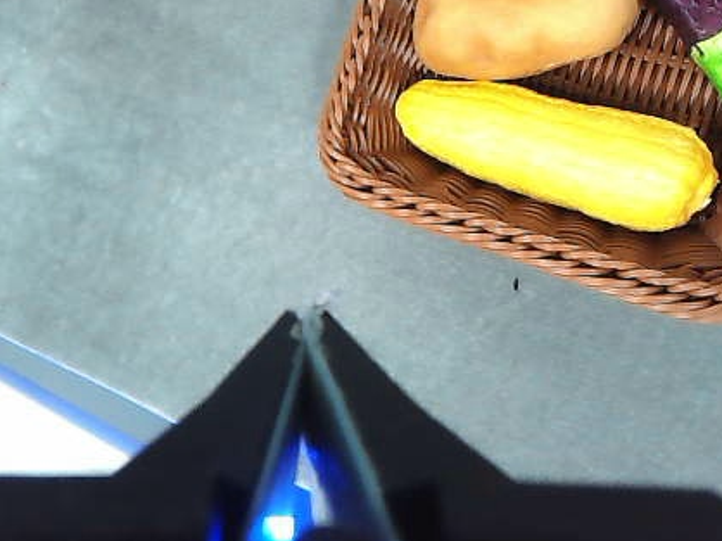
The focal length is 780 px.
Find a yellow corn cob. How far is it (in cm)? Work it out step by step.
Position in the image: (631, 170)
Edges: (400, 98), (710, 193)
Span in the image = √((710 − 400)² + (193 − 98)²) = 324 px
Physical span ≈ 13.1 cm
Distance = focal length × physical span / span in the image = 780 × 13.1 / 324 = 31.5 cm
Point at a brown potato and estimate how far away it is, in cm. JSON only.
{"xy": [519, 6], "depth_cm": 31.1}
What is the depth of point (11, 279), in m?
0.477
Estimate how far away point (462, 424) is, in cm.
36.5
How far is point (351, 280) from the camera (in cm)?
39.6
